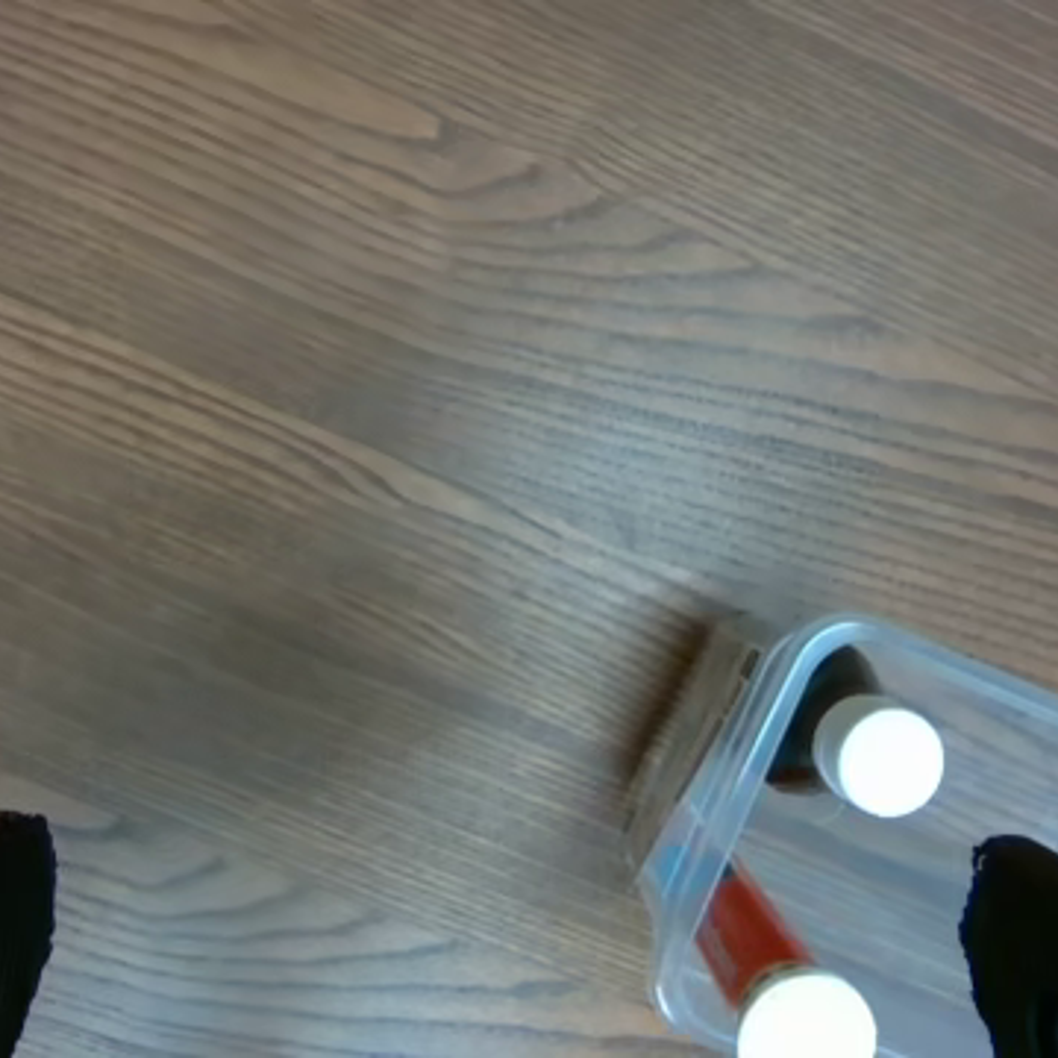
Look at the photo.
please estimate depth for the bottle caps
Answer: The bottle caps sit about 25.6 centimetres away.
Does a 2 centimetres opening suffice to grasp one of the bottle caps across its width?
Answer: no
